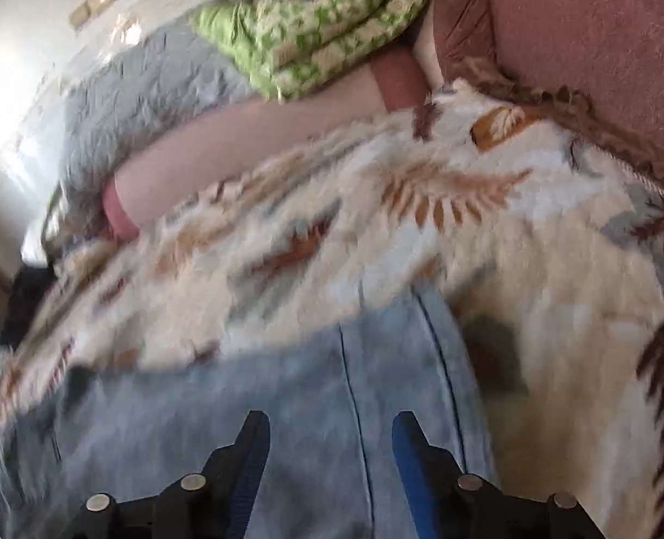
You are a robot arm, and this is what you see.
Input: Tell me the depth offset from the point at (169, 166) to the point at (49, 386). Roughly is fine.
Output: About -27 centimeters.
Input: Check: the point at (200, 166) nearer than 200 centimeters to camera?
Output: Yes.
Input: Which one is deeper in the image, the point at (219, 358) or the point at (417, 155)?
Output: The point at (417, 155).
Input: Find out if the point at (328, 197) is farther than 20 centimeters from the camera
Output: Yes.
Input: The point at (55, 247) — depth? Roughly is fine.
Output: About 72 centimeters.
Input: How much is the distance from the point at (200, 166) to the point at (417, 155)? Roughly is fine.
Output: About 47 centimeters.
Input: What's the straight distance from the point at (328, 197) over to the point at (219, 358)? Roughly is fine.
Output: About 22 centimeters.
